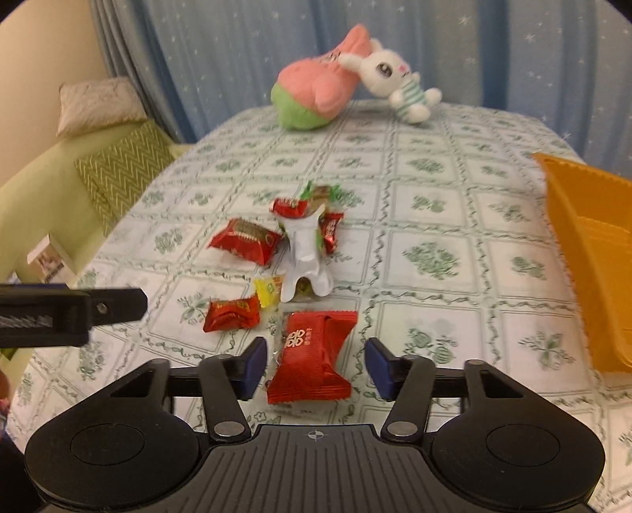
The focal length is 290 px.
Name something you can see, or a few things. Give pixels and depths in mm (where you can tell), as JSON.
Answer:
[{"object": "orange tray", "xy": [584, 245]}, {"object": "little yellow candy", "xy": [269, 290], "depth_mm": 235}, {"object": "white bunny plush", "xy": [394, 87], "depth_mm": 421}, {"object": "small red candy", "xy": [233, 314], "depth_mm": 222}, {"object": "big red snack pack", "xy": [312, 355], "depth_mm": 156}, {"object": "tabletop", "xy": [434, 221], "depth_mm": 282}]

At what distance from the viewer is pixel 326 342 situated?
0.164m

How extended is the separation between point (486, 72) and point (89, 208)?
4.724ft

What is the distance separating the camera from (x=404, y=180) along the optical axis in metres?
0.336

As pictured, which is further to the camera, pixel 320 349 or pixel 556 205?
pixel 556 205

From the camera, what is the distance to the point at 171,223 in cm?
35.5

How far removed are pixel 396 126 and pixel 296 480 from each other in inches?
21.23

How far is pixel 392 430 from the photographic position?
5.7 centimetres

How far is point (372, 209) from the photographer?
1.021ft

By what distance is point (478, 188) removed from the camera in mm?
311

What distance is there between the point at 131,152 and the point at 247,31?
639mm

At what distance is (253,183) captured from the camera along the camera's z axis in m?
0.385

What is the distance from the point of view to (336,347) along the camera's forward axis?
0.572 ft

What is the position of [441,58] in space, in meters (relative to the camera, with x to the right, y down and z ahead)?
(0.301, -0.514, 0.521)

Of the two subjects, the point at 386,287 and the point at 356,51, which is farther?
the point at 356,51

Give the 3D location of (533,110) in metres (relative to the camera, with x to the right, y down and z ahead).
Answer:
(0.558, -0.417, 0.515)

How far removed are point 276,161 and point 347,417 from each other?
1.188 ft

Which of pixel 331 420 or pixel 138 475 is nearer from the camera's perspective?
pixel 138 475
